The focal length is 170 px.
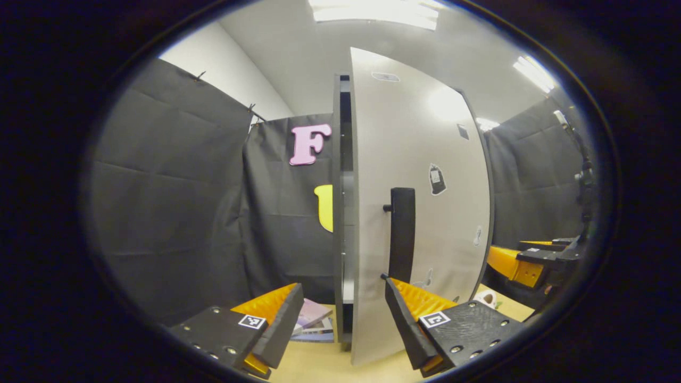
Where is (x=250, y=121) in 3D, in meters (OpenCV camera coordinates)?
(-0.747, -0.692, 1.163)

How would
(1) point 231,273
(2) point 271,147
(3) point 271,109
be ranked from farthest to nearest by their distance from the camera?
1. (3) point 271,109
2. (2) point 271,147
3. (1) point 231,273

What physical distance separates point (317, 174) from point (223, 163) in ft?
2.107

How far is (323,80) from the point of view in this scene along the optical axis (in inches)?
66.36

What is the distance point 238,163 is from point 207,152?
0.280 meters

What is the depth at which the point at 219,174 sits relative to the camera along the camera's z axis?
86.5 centimetres

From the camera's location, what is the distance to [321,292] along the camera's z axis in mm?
888

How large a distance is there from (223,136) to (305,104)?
1.852 metres

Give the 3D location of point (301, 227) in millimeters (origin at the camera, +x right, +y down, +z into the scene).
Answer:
(-233, 229, 1000)

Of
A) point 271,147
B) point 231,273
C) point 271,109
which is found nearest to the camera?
point 231,273

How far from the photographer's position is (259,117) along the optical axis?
1300 mm

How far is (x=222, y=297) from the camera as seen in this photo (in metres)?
0.647

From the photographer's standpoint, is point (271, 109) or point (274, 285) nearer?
point (274, 285)

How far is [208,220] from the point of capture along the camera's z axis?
74.7cm

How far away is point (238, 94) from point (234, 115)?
0.820m

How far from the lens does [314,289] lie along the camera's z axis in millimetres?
893

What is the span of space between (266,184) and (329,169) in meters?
0.434

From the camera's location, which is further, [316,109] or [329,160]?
[316,109]

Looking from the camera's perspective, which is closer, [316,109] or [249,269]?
[249,269]

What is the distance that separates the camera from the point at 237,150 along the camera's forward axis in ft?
3.379

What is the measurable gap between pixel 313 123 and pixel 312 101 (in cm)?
146.8

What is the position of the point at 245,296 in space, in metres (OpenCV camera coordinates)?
(-0.629, 0.772, 0.814)

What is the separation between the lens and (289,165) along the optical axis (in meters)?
1.108
